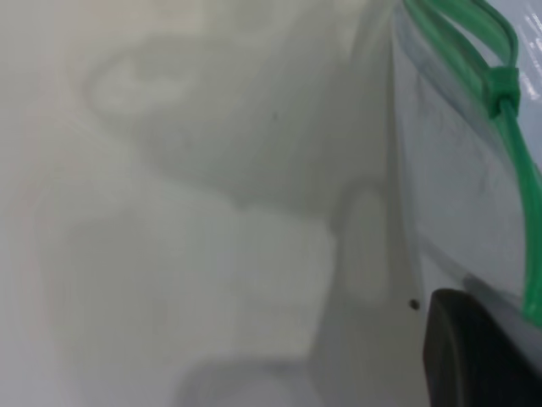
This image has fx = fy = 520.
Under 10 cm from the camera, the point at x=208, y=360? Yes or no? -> no
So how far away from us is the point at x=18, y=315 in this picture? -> 23.7 cm
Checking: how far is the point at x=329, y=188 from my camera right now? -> 25.4 cm
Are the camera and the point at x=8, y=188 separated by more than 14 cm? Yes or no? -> yes
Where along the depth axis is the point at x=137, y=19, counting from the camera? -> 28.7 cm
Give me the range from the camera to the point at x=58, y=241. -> 25.0 cm
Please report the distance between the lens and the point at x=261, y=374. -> 22.7 cm
